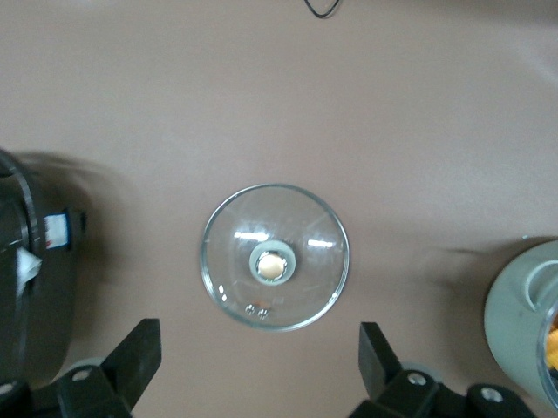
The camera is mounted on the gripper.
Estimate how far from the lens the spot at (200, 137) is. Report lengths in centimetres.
54.4cm
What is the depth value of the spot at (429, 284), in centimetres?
54.2cm
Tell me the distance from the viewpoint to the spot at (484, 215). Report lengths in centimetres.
53.1cm
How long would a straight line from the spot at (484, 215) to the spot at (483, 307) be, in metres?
0.149m
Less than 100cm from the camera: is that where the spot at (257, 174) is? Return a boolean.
True
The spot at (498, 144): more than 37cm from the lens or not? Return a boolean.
True
